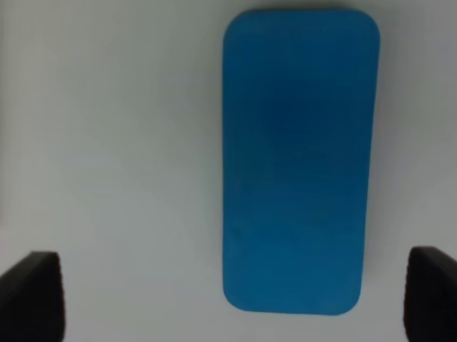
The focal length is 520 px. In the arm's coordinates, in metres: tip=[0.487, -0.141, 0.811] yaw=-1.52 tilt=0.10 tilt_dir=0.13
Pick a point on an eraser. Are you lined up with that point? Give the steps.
Eraser: pixel (301, 157)
Spot straight below the gripper: (232, 180)
Gap right in the picture: about 0.023 m
Gap up in the picture: about 0.009 m
Picture right, in the arm's axes = (cos(yaw), sin(yaw)) = (cos(-1.52), sin(-1.52)) = (0.051, -0.999)
Picture up, in the arm's axes = (-sin(yaw), cos(yaw)) = (0.999, 0.051)
Move = gap right * picture right + gap up * picture up = 0.023 * (0.051, -0.999) + 0.009 * (0.999, 0.051) = (0.010, -0.023) m
New position = tip + move = (0.487, -0.141) + (0.010, -0.023) = (0.497, -0.164) m
Length of the move = sqrt(0.010^2 + (-0.023)^2) = 0.025 m
Lined up (within 0.02 m)? 0.025 >= 0.02, so no
